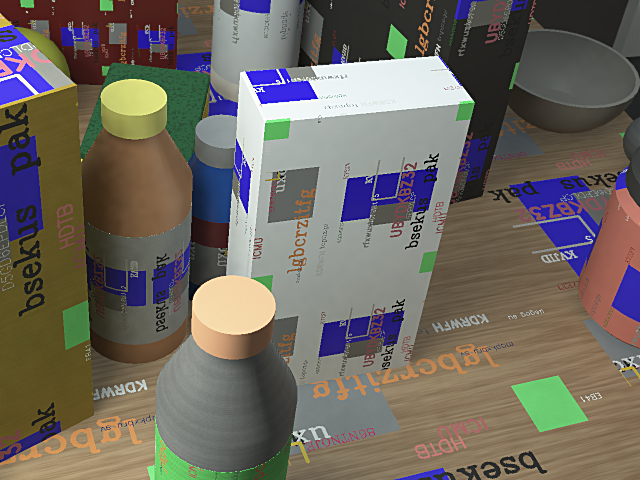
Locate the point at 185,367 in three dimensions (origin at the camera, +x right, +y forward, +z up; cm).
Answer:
(-5.0, 37.7, -4.7)

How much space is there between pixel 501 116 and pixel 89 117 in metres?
0.282

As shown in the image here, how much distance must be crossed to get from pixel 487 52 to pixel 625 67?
210 millimetres

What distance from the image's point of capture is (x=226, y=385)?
14.58 inches

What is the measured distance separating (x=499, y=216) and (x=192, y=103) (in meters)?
0.216

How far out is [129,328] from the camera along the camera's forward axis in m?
0.526

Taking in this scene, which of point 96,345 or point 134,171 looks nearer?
point 134,171

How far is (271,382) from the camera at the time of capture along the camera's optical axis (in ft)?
1.245

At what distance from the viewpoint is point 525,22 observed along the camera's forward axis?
599 millimetres

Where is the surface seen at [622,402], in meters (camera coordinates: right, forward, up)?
(0.167, 0.562, -0.090)

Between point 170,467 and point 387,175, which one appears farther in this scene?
point 387,175

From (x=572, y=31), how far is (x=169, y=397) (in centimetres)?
198.2

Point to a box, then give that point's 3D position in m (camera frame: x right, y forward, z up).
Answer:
(345,204), at (0.012, 0.466, 0.016)

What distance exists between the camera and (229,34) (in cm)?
70.9

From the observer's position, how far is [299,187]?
17.73 inches

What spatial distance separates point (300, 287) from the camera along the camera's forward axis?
1.619 ft

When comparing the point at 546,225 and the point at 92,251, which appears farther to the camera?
the point at 546,225

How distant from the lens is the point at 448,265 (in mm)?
632
